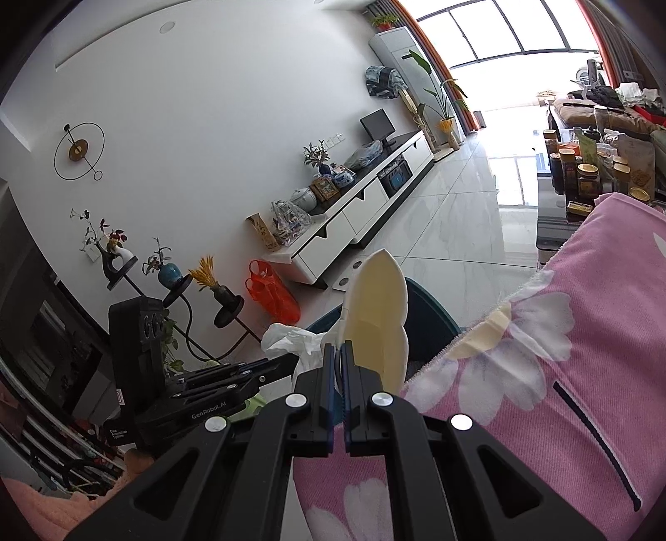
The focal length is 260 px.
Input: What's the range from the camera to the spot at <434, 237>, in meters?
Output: Somewhere near 1.510 meters.
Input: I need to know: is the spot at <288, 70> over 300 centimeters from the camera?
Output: no
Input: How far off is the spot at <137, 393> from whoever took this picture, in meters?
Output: 0.128 meters from the camera.
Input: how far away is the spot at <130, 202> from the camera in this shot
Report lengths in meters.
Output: I'd estimate 1.140 meters.
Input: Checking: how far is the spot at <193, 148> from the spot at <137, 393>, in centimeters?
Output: Approximately 174.5 centimeters.
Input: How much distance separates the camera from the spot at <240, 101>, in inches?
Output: 56.0 inches from the camera.
